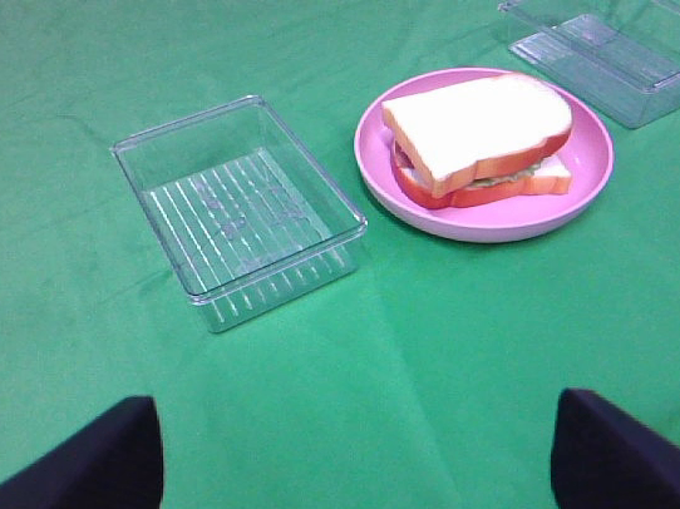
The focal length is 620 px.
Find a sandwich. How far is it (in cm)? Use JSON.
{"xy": [476, 141], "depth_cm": 48.1}
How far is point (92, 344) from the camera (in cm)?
43.3
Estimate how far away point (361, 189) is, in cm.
52.7
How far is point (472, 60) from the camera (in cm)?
65.2
